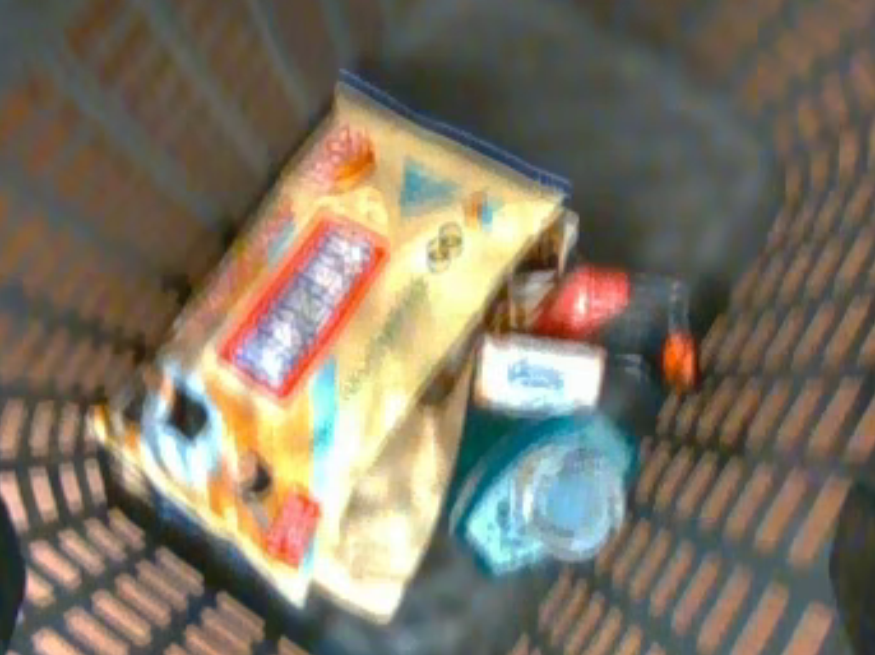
For grasp planning: is the width of the small bottle less than 10 centimeters?
A. No
B. Yes
B.
Compared with the small bottle, which side is the basket at 840,115 on in the image, left or right?
A. left
B. right
B.
Relative to the packet, tell me if the small bottle is right or left in the image.
A. left
B. right
B.
The packet doesn't move. Which direction in the frame, up or down, does the small bottle have to travel to reach it?
A. down
B. up
B.
Which vertical direction in the frame gets the small bottle over to the basket at 840,115?
A. down
B. up
B.
